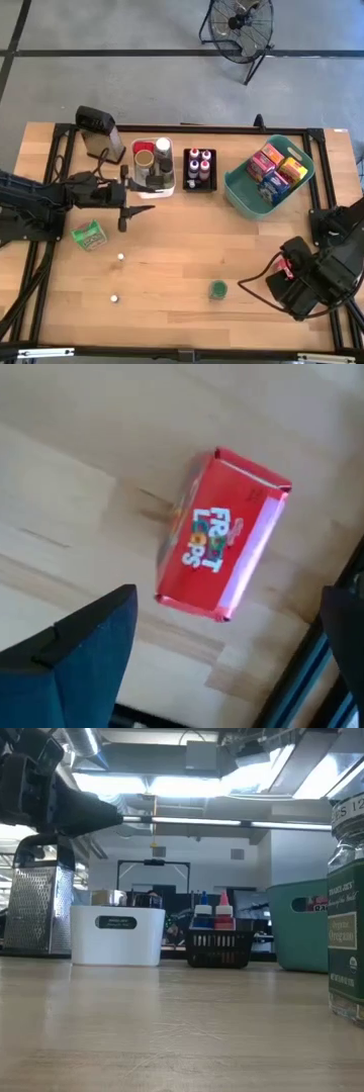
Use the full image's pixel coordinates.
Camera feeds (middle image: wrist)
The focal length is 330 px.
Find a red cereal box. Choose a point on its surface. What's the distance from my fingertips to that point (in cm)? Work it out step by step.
Where the fingertips would meet: at (233, 599), depth ≈ 10.9 cm
Red cereal box: at (222, 533), depth ≈ 14.5 cm
Forward = object depth - fingertip depth = 14.5 - 10.9 = 3.6 cm
Right of the fingertips ≈ -0.2 cm
Down from the fingertips ≈ -2.3 cm
Distance = √(forward² + right² + down²) = √(3.6² + (-0.2)² + (-2.3)²) = 4.3 cm
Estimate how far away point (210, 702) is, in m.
0.31
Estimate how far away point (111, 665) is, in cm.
8.3
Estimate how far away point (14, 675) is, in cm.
4.8
